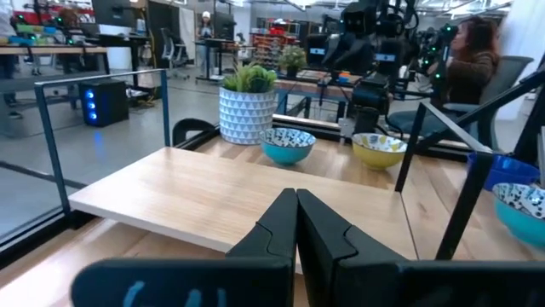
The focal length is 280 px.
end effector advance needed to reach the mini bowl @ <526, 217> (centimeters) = 22
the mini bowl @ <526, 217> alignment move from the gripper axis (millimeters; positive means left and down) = -329, 148
